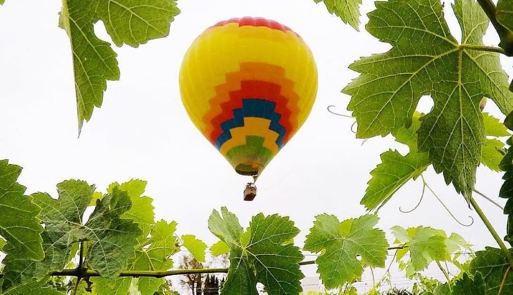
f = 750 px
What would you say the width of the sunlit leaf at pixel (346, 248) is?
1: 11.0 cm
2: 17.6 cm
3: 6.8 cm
1
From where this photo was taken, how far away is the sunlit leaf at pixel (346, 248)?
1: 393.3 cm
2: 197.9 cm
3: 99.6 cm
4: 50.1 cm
3
